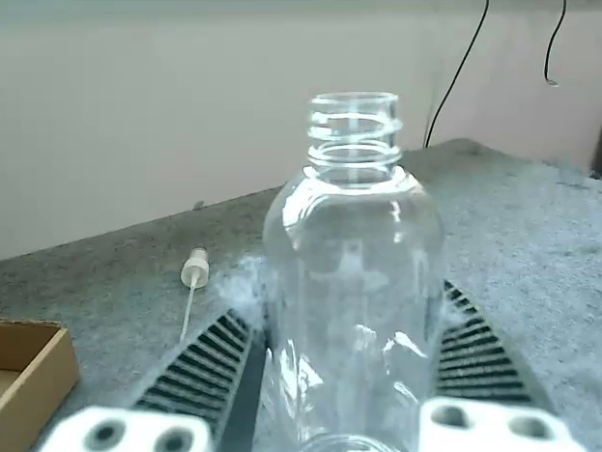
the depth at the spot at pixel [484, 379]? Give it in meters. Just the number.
0.088

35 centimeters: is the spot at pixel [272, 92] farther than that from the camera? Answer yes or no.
yes

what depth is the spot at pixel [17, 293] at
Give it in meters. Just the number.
0.373

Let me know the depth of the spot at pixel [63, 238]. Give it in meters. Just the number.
0.444

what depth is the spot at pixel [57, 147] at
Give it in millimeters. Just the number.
412

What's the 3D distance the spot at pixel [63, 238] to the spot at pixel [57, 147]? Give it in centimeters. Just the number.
9.3

